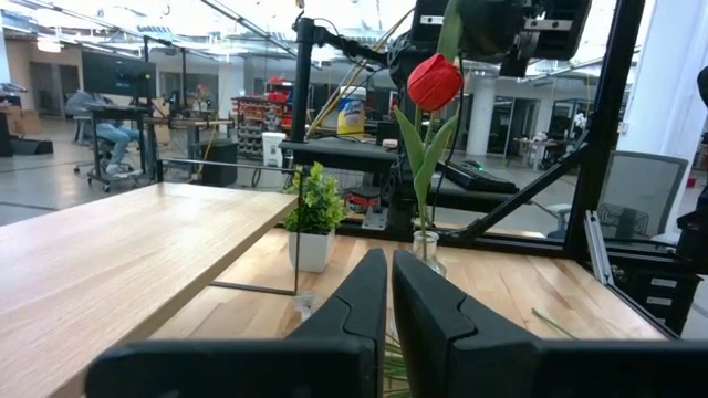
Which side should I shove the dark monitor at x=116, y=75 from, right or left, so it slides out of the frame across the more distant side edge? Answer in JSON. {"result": "left"}
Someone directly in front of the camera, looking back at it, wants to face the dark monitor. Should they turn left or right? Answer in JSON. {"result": "right"}
